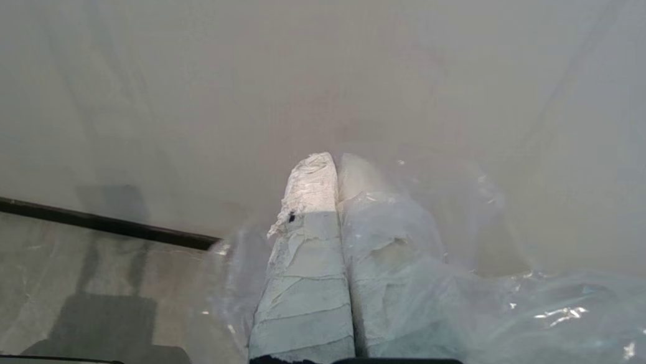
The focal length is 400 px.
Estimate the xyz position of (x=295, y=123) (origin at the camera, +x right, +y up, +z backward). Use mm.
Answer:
(-40, 84, -578)

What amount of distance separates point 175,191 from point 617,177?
71.1 centimetres

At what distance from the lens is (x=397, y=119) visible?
21.68 inches

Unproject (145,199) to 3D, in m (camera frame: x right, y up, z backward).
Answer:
(-0.356, -0.034, -0.784)

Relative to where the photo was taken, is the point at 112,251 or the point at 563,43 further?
the point at 112,251

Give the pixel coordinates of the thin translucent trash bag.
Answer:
(554, 333)

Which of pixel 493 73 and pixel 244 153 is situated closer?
pixel 493 73

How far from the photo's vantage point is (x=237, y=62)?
51.7 centimetres

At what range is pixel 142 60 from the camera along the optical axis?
1.749 ft

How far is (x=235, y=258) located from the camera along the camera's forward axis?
0.871 metres

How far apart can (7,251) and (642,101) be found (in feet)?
3.769

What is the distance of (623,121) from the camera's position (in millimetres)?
509

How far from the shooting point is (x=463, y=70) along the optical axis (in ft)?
1.586

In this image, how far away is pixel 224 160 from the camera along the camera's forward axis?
660 millimetres

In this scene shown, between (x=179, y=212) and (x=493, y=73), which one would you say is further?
(x=179, y=212)

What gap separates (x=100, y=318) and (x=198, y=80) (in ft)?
1.757

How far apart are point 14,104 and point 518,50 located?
0.751 meters

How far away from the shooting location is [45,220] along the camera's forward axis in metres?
0.892
